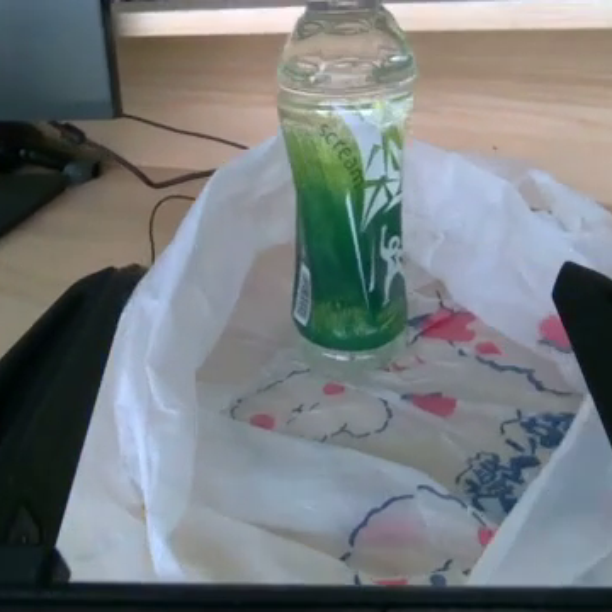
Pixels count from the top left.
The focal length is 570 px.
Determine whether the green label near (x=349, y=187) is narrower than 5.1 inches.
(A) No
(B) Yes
(B)

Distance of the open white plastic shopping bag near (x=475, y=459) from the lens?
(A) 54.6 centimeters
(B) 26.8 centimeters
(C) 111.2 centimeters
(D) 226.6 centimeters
(B)

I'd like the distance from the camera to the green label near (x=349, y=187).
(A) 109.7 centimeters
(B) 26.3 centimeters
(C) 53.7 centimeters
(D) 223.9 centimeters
(B)

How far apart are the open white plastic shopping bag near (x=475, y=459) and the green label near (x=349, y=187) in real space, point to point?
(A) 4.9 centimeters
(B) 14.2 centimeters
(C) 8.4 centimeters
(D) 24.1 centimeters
(B)

